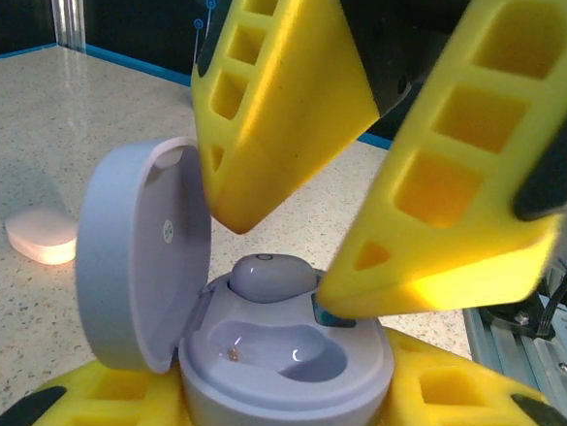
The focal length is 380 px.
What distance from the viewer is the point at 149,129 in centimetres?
51.0

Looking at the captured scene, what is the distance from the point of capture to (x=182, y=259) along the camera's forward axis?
88 mm

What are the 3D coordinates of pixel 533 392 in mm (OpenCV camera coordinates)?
(41, 29, 61)

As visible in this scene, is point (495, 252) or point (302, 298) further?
point (302, 298)

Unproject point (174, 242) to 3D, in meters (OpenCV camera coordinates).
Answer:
(-0.024, 0.006, 0.083)

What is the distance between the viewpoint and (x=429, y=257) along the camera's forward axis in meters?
0.054

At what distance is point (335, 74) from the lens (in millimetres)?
97

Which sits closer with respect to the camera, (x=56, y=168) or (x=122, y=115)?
(x=56, y=168)

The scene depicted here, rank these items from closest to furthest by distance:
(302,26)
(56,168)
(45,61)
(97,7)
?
(302,26) → (56,168) → (45,61) → (97,7)

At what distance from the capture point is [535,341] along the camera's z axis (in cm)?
35.5

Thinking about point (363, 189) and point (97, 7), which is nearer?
point (363, 189)

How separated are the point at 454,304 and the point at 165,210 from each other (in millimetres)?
58

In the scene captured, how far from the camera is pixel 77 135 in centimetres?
45.7

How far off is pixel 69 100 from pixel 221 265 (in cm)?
37.0

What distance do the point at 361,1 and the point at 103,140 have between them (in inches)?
17.49

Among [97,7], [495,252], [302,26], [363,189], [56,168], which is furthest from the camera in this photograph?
[97,7]

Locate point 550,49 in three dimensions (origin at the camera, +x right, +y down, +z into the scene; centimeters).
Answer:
(3.8, -2.3, 5.3)

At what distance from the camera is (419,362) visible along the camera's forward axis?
69mm

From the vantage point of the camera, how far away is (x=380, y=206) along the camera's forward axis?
60 mm

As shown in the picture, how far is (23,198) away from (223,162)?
0.351 metres

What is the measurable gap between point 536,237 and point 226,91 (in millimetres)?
70

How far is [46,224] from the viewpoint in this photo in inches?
11.69

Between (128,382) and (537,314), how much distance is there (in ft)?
1.356
